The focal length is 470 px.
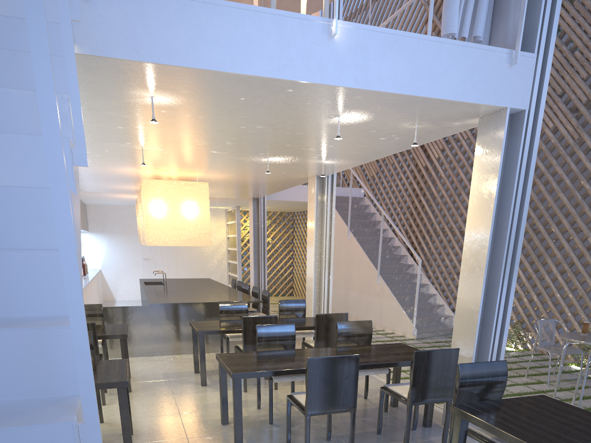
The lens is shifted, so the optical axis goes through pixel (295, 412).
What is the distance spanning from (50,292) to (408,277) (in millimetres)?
4404

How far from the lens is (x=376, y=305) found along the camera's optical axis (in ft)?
15.1

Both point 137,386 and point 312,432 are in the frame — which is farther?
point 137,386

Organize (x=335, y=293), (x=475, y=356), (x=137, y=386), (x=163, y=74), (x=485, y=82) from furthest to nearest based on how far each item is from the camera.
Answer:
1. (x=335, y=293)
2. (x=137, y=386)
3. (x=475, y=356)
4. (x=485, y=82)
5. (x=163, y=74)

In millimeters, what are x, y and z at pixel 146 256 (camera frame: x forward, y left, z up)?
(6567, 2063, 2150)

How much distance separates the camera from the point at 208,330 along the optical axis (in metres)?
2.60

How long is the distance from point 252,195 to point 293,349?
10.6 feet

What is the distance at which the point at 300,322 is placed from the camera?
2.92 meters

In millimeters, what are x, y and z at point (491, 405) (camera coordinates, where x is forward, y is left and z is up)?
(1432, -591, 21)

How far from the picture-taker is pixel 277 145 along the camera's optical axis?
232 cm

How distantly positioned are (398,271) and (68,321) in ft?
14.8

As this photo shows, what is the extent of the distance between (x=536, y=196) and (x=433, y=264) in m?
1.18

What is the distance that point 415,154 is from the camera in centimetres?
464

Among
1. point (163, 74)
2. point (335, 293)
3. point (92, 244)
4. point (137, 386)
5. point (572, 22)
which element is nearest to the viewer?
point (163, 74)

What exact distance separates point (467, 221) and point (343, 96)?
69cm

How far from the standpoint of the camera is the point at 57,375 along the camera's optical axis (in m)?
0.62

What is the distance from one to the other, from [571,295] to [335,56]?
2.71 metres

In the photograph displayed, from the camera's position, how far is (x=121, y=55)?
1.25 metres

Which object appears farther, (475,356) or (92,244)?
(92,244)

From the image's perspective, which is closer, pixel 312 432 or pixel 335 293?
pixel 312 432

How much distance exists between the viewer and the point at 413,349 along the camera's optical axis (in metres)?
2.18

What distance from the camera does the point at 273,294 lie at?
746 centimetres

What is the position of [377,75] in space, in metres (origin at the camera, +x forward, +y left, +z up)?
(1.47, -0.25, 1.05)
